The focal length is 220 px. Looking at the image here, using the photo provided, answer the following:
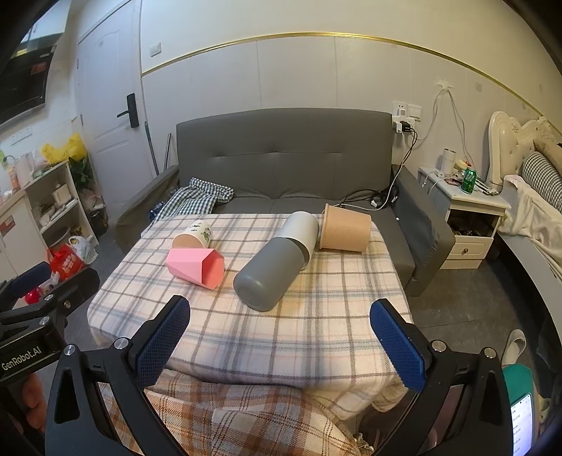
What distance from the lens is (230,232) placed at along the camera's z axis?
1.672ft

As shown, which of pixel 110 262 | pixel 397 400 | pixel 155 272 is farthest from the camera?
pixel 110 262

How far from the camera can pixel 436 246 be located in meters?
0.579

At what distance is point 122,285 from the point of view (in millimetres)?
364

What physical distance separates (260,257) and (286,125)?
862 mm

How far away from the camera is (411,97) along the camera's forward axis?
83.2cm

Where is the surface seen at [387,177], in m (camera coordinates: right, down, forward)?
(0.554, -0.295, 0.994)

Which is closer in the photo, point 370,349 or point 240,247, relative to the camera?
point 370,349

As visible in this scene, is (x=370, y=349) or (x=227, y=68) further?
(x=227, y=68)

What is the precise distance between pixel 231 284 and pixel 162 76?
4.596ft

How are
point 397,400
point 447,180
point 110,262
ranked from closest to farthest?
point 397,400, point 447,180, point 110,262

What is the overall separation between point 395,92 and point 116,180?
2.170m

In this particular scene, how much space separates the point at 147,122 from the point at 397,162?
1626mm

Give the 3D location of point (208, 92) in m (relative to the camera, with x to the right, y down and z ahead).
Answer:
(-0.415, -0.823, 1.000)

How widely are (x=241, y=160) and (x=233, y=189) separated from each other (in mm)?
172

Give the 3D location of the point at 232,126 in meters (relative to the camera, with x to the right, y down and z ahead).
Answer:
(-0.249, -0.563, 1.011)

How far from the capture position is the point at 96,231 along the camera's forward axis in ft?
5.059

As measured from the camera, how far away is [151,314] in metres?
0.310

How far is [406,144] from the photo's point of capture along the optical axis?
3.231ft

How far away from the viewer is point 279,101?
39.25 inches

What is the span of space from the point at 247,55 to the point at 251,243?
3.493ft

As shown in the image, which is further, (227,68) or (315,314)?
(227,68)

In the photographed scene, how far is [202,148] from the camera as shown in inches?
43.04
